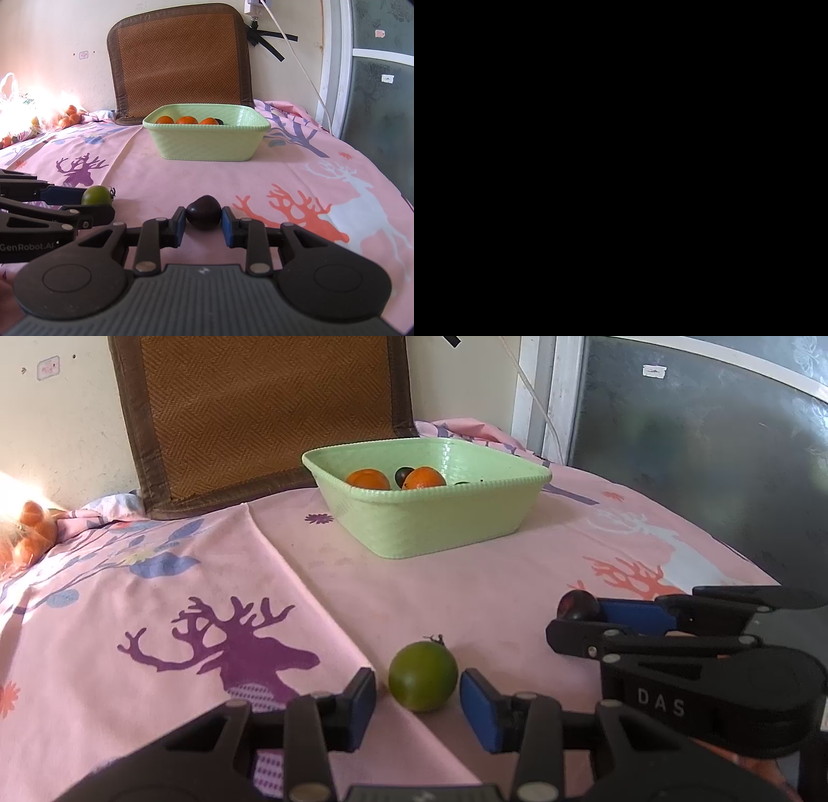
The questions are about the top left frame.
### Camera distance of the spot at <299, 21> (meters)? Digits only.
0.41

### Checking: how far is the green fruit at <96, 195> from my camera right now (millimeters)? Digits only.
153

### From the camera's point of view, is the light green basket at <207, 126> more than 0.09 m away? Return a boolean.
true

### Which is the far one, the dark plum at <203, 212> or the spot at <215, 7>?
spot at <215, 7>

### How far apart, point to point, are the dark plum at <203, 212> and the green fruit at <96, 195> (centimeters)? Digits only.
10

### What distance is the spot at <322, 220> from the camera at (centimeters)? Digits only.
16

